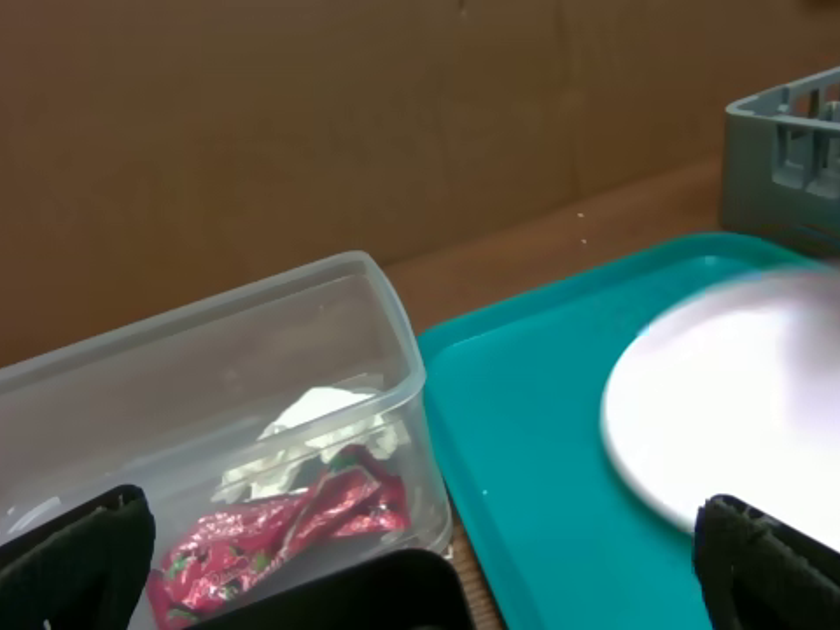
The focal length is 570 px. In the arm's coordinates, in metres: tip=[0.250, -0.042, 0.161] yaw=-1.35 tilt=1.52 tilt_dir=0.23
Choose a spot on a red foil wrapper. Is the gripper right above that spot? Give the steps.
Red foil wrapper: at (252, 536)
Where the gripper would land: below the image
Offset right in the image ≈ -0.126 m
Offset up in the image ≈ 0.135 m
Image right, in the arm's axes = (cos(yaw), sin(yaw)) = (cos(-1.35), sin(-1.35)) = (0.219, -0.976)
Image up, in the arm's axes = (-sin(yaw), cos(yaw)) = (0.976, 0.219)
Move = offset right · image right + offset up · image up = -0.126 · (0.219, -0.976) + 0.135 · (0.976, 0.219) = (0.104, 0.153) m
Target = tip + move = (0.250, -0.042) + (0.104, 0.153) = (0.354, 0.111) m
Length of the move = √(0.104² + 0.153²) = 0.185 m
Lined up (within 0.02 m)? 0.185 ≥ 0.02, so no
